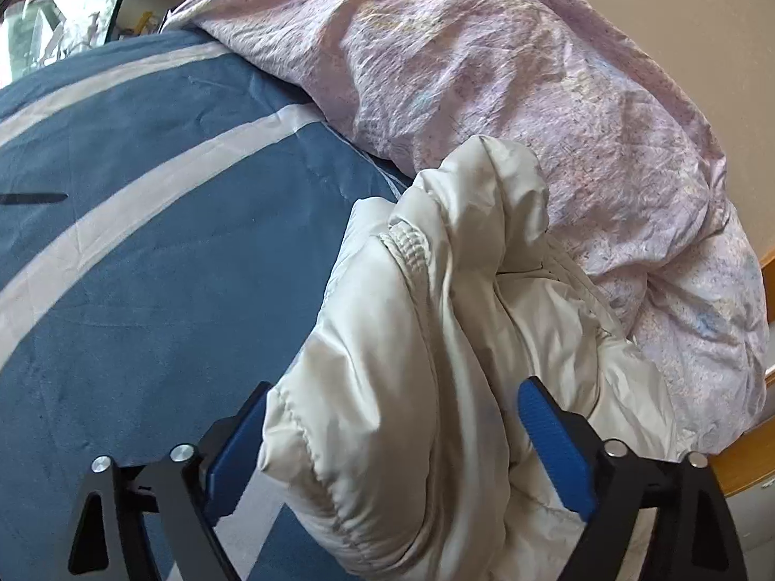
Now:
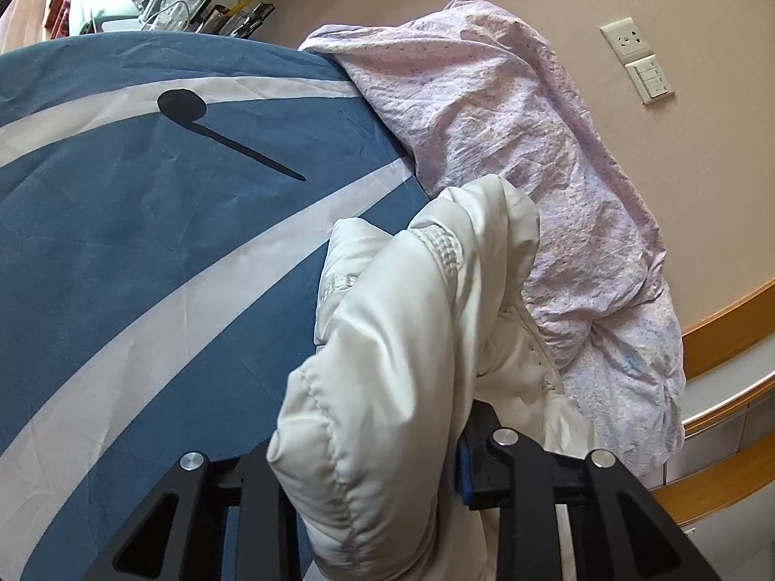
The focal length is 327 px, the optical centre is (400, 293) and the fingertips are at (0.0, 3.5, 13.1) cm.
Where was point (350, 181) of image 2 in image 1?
[161, 162]
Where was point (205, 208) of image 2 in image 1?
out of view
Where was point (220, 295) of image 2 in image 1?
out of view
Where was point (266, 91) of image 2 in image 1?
[56, 105]
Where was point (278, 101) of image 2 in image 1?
[70, 108]
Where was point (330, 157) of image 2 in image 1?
[129, 143]
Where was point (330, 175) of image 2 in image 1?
[119, 167]
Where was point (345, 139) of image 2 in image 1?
[174, 108]
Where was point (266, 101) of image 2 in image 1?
[50, 117]
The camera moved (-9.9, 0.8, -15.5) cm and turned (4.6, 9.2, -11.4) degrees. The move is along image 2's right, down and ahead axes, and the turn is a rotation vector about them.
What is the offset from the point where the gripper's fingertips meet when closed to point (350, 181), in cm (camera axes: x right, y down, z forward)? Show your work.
In image 1: (161, 162)
Lens distortion: too large to triangulate
Depth by eye ≈ 27.6 cm
Right of the camera ≈ -4.4 cm
Down from the camera ≈ -10.0 cm
Offset = (right, down, depth) - fingertips = (-4.4, -10.0, 27.6) - (0.0, 3.5, 13.1) = (-4.4, -13.5, 14.5) cm
Would closing now pinch that exact spot? no
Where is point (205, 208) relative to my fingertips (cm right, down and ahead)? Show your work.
In image 1: out of view, so can't triangulate
Depth by eye ≈ 14.5 cm
Right of the camera ≈ -10.2 cm
Down from the camera ≈ -4.4 cm
Offset = (right, down, depth) - fingertips = (-10.2, -4.4, 14.5) - (0.0, 3.5, 13.1) = (-10.2, -7.9, 1.4) cm
Would closing now pinch that exact spot? no
